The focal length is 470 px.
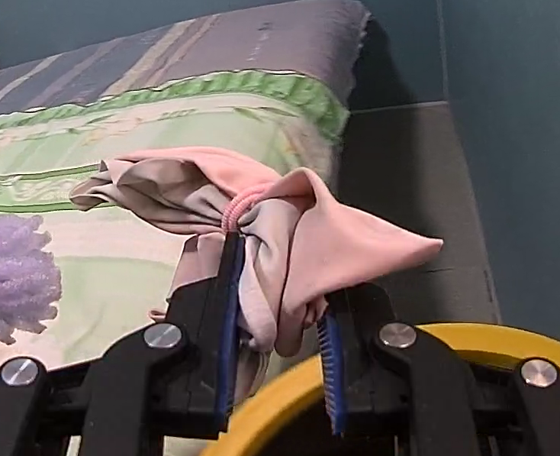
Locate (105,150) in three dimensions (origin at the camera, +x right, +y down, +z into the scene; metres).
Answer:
(-0.271, -0.113, 0.688)

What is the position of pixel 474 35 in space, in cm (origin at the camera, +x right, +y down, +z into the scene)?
(43.8, -40.9, 91.3)

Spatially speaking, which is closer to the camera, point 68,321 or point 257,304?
point 257,304

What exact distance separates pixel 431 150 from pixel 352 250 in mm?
1447

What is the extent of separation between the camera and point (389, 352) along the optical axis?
8.0cm

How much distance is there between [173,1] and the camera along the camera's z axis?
63.25 inches

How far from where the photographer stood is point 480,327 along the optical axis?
28.4 centimetres

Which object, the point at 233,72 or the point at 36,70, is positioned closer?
the point at 233,72

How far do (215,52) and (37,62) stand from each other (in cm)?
116.4

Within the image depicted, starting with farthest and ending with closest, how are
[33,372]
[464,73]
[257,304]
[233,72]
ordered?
1. [464,73]
2. [233,72]
3. [257,304]
4. [33,372]

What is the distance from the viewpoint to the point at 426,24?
1.489 metres

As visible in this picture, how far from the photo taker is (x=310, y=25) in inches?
46.69

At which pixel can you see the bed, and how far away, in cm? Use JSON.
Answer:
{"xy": [143, 134], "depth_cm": 69.3}

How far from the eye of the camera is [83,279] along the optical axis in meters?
0.444

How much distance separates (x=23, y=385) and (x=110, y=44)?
1.859 metres

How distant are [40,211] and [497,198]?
2.714ft

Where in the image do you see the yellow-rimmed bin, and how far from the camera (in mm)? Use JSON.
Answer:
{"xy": [503, 344], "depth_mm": 270}

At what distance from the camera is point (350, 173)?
1.452 meters

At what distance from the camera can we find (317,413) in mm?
291
